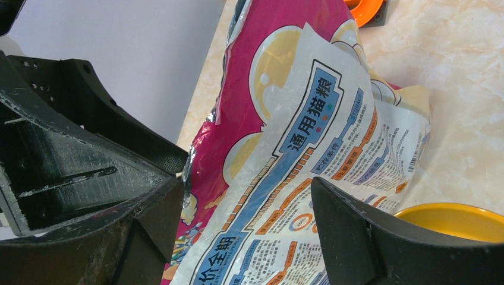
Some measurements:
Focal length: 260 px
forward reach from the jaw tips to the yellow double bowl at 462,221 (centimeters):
4
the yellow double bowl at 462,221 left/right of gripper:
right
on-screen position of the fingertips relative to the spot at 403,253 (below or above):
above
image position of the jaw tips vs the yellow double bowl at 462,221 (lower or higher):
higher
